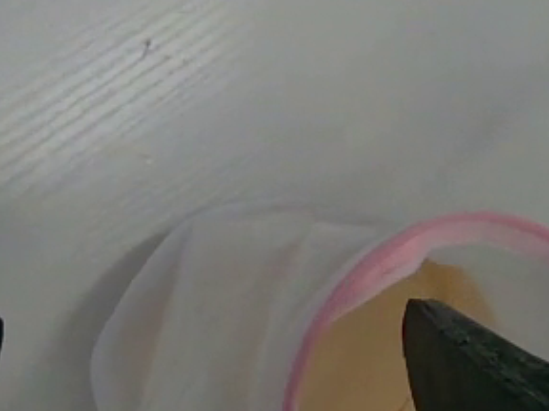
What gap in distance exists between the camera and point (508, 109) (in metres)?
0.411

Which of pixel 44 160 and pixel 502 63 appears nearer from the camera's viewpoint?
pixel 44 160

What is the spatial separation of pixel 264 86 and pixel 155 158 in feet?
0.206

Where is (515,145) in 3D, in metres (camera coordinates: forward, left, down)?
(0.412, -0.129, -0.032)

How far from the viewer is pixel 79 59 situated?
11.56 inches

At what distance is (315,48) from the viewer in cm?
35.1

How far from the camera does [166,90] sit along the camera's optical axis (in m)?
0.312

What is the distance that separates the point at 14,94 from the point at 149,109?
55mm

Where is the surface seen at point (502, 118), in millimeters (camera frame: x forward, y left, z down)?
(408, -121, -46)

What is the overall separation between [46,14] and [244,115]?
9.3cm

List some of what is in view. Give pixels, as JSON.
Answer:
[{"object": "bag", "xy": [204, 371]}, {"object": "tan bra", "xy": [376, 410]}]

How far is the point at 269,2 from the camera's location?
0.341 metres

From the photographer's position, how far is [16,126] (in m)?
0.279

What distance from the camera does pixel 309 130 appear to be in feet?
1.134

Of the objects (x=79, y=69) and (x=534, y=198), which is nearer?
(x=79, y=69)

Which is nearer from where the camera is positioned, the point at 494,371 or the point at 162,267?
the point at 494,371

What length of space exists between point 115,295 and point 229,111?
9.4 cm

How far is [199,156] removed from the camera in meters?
0.316
